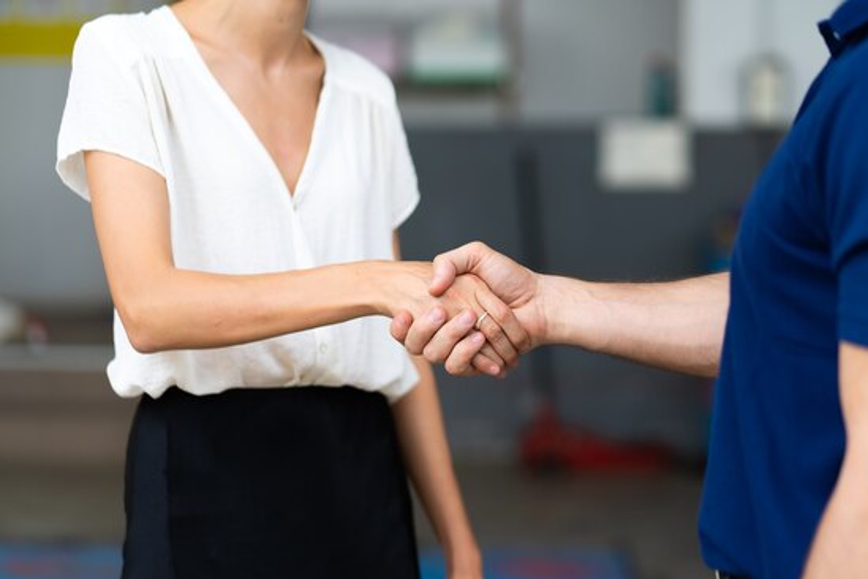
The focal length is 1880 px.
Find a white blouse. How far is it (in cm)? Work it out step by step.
Location: (247, 196)
Edges: (105, 16), (399, 396)
Size in the image = sqrt((399 - 105)^2 + (396 - 16)^2) = 480 px
Real size: about 54.9 cm
Distance from the camera = focal length * real size / size in the image = 1880 * 54.9 / 480 = 215.0 cm
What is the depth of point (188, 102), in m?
2.126
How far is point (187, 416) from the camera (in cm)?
215.9
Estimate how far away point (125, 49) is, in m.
2.086
